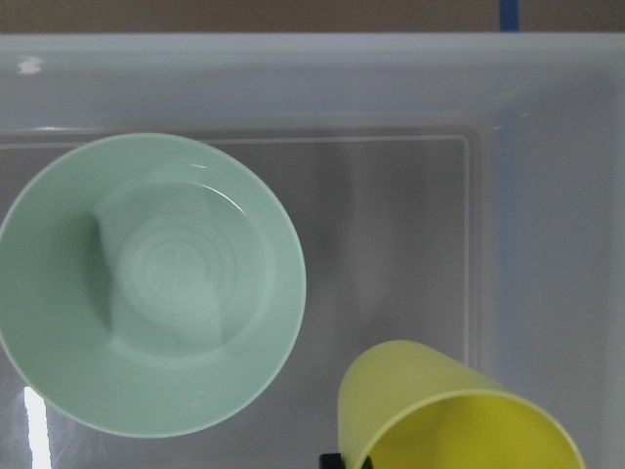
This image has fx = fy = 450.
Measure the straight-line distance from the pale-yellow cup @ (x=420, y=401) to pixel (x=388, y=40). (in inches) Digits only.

4.6

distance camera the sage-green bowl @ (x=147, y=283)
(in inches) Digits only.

8.5

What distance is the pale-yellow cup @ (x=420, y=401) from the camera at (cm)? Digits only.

15.8

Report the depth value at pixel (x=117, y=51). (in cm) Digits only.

11.7

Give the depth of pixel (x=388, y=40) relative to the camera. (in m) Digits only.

0.122

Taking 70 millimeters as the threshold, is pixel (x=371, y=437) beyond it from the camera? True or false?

true

